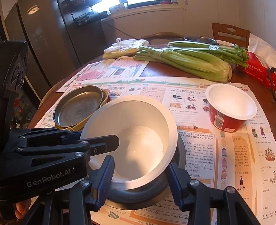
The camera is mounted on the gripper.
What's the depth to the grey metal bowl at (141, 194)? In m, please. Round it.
I'd estimate 0.12 meters.
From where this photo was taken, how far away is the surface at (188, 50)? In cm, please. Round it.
I'd say 36 centimeters.
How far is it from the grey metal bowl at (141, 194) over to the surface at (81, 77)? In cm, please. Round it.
roughly 56 centimeters
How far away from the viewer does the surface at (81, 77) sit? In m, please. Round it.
It's roughly 0.54 meters from the lens.
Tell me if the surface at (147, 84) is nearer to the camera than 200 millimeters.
No.
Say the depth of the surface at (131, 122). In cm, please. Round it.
About 17 centimeters from the camera.
